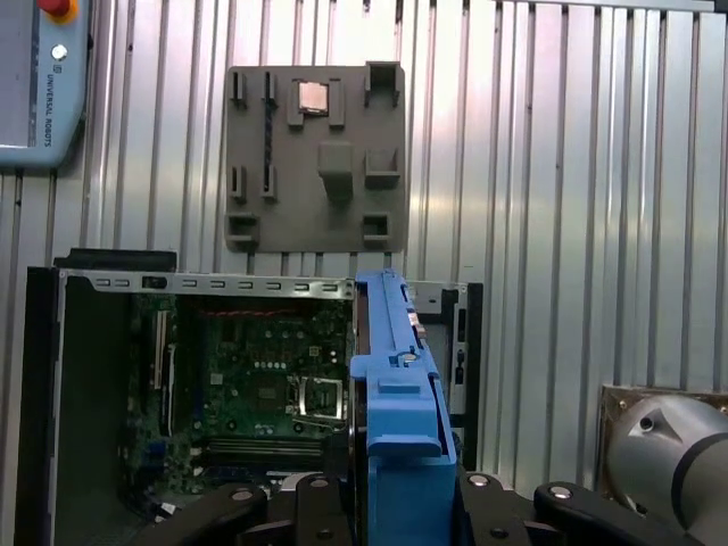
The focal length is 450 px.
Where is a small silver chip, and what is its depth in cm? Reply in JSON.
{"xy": [312, 93], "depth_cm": 51.7}
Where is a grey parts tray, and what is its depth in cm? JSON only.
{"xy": [302, 170], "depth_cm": 52.3}
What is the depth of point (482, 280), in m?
0.53
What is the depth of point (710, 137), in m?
0.54
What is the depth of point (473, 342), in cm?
35.9
